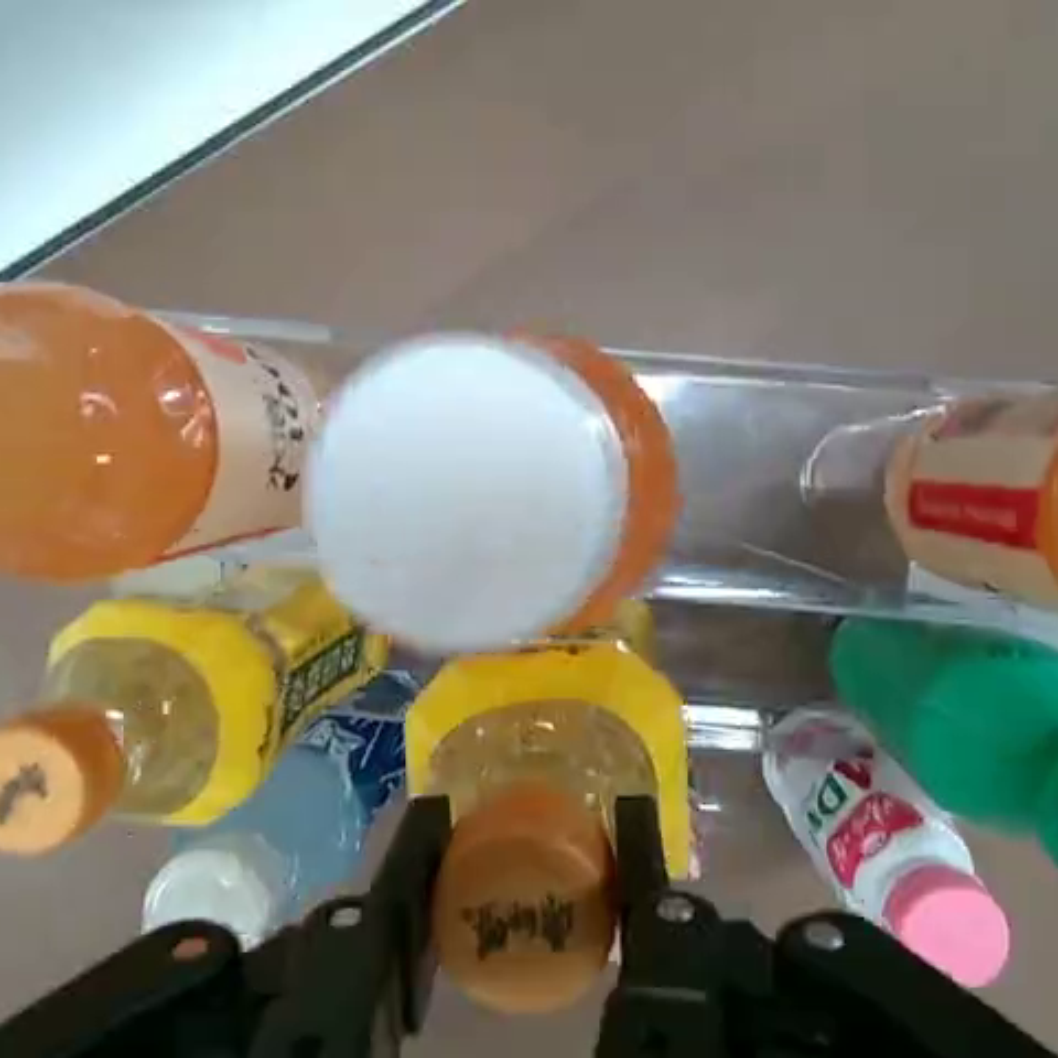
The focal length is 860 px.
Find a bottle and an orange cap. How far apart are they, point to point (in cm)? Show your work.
Bottle: pixel (1006, 732), depth ≈ 25.5 cm
Orange cap: pixel (40, 776), depth ≈ 18.1 cm
Offset in the image plane ≈ 24.3 cm
Depth offset = 25.5 - 18.1 = 7.4 cm
Straight-line distance = √(offset in the image plane² + depth offset²) = √(24.3² + 7.4²) = 25.4 cm
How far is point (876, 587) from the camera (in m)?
0.29
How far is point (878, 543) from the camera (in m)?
0.29
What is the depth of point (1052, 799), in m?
0.22
